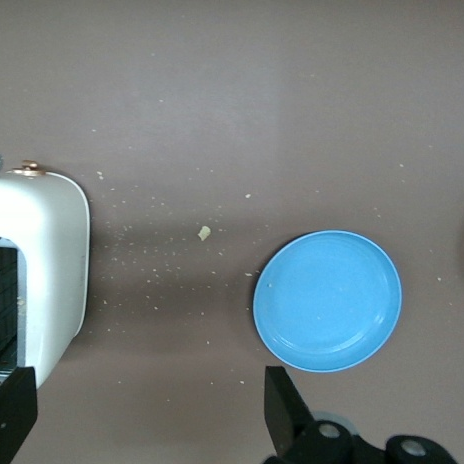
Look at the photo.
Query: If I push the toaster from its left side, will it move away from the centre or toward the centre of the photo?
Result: Toward the centre
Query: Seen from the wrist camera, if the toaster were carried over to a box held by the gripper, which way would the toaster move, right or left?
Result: Right
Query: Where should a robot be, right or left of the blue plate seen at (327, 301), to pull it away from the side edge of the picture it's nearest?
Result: Left
